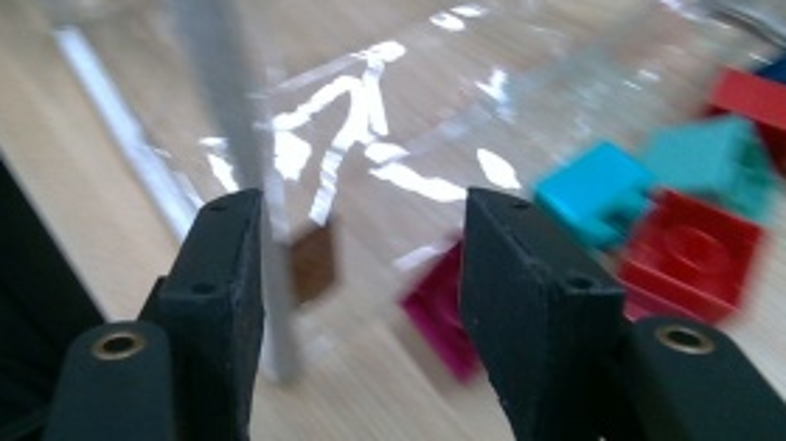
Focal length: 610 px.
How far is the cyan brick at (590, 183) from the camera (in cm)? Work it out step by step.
Real span ≈ 2.6 cm
Edge pixels: (567, 163), (632, 220)
Apparent span = √((632 − 567)² + (220 − 163)²) = 86 px
Depth = focal length × real span ÷ apparent span = 610 × 2.6 ÷ 86 = 18.4 cm
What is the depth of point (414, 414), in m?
0.178
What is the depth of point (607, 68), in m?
0.245
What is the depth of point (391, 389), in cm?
18.2
